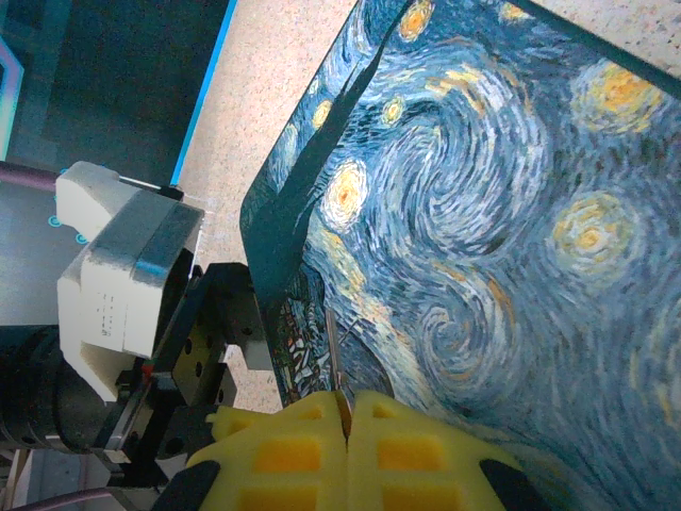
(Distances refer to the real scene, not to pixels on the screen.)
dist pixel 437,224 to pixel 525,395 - 1.7 inches.
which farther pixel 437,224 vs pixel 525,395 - Pixel 437,224.
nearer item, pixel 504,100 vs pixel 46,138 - Pixel 504,100.
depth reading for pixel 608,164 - 2.9 inches.
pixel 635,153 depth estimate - 2.7 inches.
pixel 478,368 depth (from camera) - 3.4 inches.
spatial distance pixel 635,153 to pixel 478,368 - 1.9 inches.
